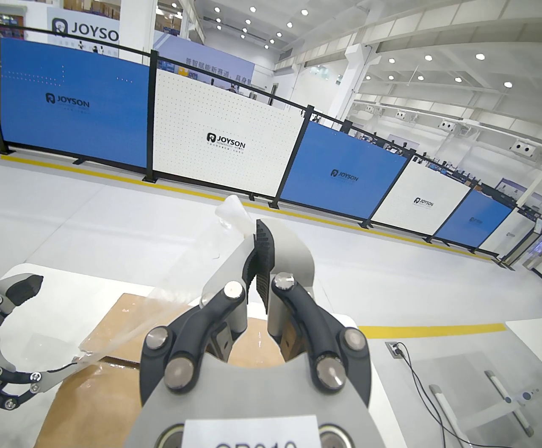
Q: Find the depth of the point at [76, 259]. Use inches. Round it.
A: Maybe 47 in.
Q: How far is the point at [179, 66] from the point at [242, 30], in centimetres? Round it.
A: Somewhere around 866 cm.
